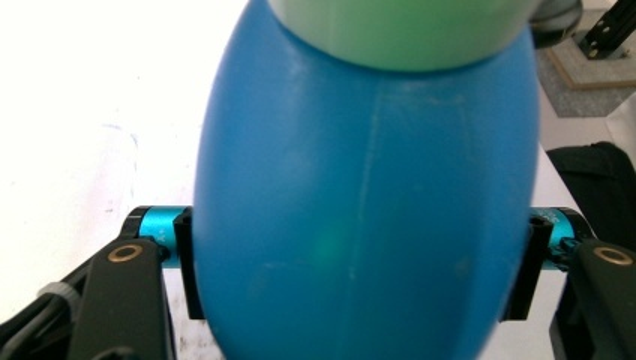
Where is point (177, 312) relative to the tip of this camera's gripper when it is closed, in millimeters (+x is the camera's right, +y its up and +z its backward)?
(-89, -68, -70)

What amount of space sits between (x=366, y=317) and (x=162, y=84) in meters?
0.276

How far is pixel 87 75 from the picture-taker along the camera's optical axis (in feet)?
0.918

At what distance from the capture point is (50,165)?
233 millimetres

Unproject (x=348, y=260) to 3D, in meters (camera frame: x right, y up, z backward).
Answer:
(0.006, -0.016, -0.064)

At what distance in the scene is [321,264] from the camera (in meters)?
0.065

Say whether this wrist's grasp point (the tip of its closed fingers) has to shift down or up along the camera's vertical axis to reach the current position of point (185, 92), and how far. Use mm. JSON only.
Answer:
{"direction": "up", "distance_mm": 81}

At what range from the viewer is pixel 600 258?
0.215 feet

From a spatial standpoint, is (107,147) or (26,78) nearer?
(107,147)

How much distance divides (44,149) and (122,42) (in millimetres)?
124

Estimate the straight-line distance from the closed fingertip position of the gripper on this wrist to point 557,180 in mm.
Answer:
199

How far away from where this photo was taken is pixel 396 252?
64mm

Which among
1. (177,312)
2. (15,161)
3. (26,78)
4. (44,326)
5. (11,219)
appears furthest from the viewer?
(26,78)

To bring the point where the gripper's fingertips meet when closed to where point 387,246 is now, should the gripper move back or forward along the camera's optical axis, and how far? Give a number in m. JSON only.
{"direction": "back", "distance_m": 0.049}

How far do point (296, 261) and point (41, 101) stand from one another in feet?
1.012

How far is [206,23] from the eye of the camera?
31.8cm

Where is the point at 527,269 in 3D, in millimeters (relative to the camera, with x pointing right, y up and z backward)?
(54, -23, -84)

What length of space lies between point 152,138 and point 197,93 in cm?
5.3

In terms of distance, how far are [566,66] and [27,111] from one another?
160.5 centimetres

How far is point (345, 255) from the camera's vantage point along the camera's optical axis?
64 millimetres

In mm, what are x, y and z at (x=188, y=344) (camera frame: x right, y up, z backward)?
(-71, -89, -176)

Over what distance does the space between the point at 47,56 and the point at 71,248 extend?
0.200 meters

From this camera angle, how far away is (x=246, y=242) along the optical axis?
0.068 metres

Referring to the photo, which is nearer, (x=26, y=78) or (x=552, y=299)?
(x=552, y=299)

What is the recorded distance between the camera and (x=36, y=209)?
215 millimetres

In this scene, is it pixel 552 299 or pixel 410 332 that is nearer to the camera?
pixel 410 332

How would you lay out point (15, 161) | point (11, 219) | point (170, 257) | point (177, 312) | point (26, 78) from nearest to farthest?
1. point (170, 257)
2. point (177, 312)
3. point (11, 219)
4. point (15, 161)
5. point (26, 78)
